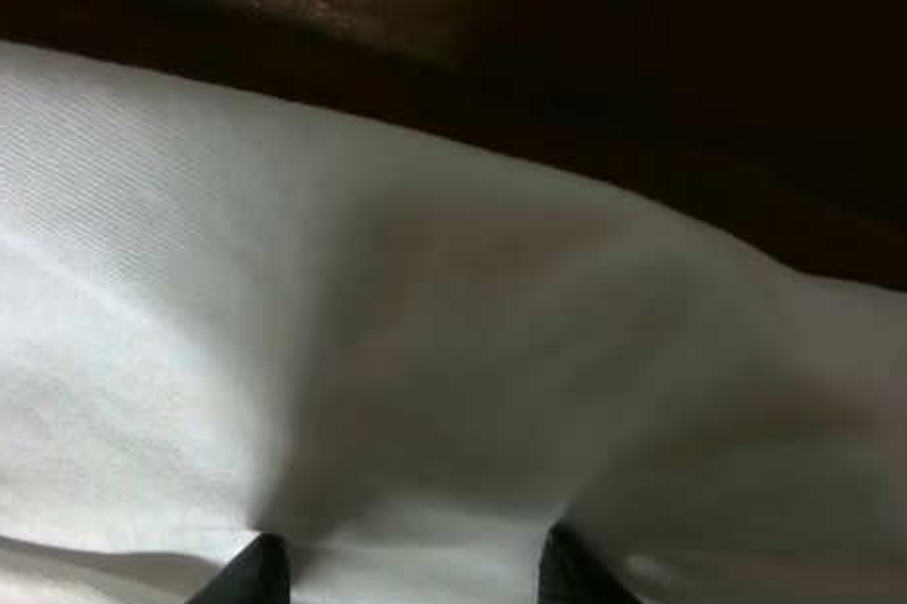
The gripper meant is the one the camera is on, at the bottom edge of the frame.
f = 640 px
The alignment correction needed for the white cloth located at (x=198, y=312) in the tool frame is 0.028 m left and 0.041 m up.
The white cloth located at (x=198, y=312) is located 0.050 m from the end effector's fingertips.
